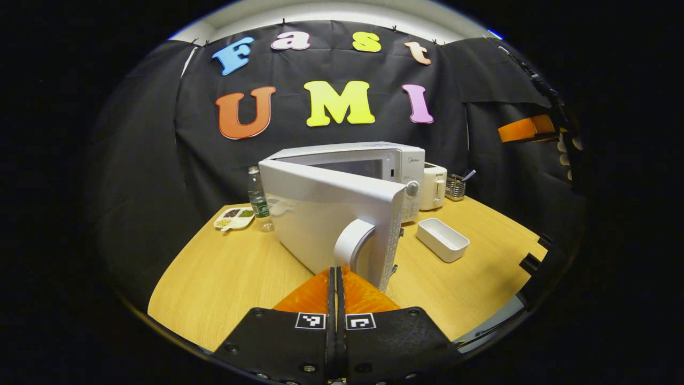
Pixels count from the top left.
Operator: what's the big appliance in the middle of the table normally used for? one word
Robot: Heating
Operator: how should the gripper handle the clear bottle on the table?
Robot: Grip it gently around the body and keep it upright so it doesn't tip or get crushed.
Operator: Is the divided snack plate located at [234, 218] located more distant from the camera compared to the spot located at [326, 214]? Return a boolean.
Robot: True
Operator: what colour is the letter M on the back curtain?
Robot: The letter M is yellow.
